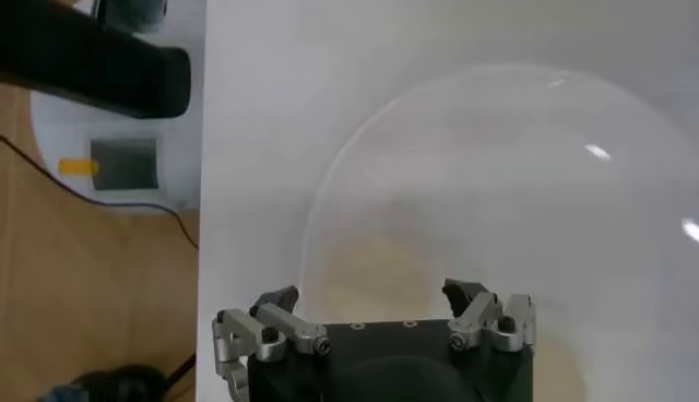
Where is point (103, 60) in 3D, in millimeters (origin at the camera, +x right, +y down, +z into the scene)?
(-479, -282, 684)

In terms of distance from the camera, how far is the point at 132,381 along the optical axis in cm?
99.6

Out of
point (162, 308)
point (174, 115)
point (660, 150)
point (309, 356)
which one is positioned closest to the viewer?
point (309, 356)

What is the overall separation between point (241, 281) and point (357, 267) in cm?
9.7

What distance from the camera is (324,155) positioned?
0.305 meters

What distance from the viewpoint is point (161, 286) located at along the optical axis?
1.037m

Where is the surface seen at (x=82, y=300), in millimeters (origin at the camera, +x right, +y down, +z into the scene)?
(-793, 274, 1046)

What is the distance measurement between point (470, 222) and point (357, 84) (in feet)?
0.489

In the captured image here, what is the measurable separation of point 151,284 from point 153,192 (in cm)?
36.7

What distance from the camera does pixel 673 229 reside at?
0.912 ft

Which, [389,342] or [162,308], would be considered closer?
[389,342]

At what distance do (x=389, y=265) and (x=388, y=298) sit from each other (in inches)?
1.02

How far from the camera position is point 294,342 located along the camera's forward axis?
148mm

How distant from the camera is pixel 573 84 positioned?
0.927 feet

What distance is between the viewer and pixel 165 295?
3.398ft

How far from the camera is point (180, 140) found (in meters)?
0.807

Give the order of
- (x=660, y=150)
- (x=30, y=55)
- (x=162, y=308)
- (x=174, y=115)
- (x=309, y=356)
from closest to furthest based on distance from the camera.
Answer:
(x=309, y=356) → (x=660, y=150) → (x=30, y=55) → (x=174, y=115) → (x=162, y=308)

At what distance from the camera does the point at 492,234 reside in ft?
0.939

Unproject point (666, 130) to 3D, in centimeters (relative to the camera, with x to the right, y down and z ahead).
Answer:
(24.6, -6.0, 27.8)

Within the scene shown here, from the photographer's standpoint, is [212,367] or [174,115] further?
[174,115]

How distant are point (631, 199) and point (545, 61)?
0.434 ft

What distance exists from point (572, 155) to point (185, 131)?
30.38 inches

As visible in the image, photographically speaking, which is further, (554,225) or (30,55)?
(30,55)
